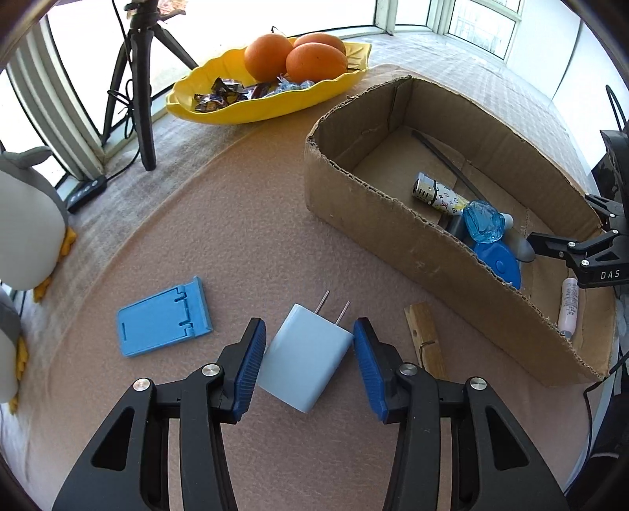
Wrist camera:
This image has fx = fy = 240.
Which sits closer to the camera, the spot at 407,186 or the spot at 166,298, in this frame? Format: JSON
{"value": "spot at 166,298"}

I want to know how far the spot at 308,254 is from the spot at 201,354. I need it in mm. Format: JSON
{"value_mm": 92}

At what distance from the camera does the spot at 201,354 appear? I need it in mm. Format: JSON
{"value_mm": 127}

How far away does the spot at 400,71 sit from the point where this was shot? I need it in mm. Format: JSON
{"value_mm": 301}

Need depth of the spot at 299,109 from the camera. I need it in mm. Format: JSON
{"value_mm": 196}

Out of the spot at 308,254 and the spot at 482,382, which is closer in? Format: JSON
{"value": "spot at 482,382"}

